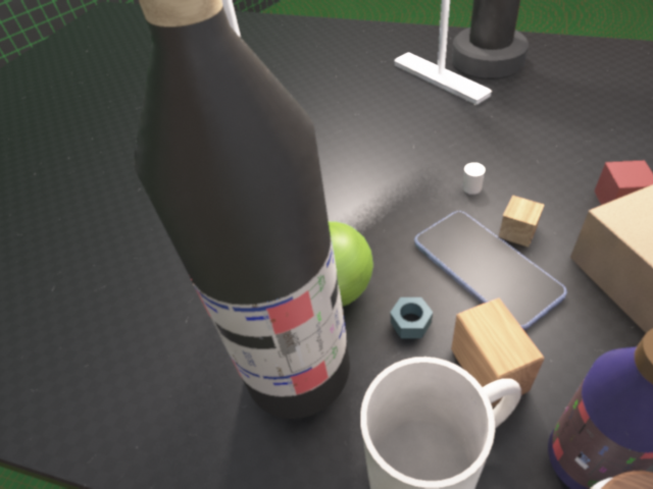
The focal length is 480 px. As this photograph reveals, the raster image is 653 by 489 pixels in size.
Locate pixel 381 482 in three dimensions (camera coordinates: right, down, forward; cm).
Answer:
(3.2, 14.0, 28.3)

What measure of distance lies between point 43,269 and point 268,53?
0.483m

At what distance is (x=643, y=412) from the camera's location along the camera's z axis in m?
0.239

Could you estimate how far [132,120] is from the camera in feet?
2.315

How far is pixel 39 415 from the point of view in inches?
16.31

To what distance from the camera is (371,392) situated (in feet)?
0.943

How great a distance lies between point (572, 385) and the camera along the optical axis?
373mm

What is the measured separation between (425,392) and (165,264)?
1.008ft

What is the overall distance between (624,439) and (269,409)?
0.243 meters

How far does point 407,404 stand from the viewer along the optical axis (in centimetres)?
34.1

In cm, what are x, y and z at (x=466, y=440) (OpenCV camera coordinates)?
(9.8, 13.8, 33.3)

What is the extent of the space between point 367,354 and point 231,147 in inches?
10.19

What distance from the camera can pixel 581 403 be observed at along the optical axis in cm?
27.9

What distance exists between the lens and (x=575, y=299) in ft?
1.399

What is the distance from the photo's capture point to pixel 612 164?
0.483 m

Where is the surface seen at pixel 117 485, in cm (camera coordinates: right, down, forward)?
(-15.1, 17.6, 36.8)

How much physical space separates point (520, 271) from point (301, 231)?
0.278 metres
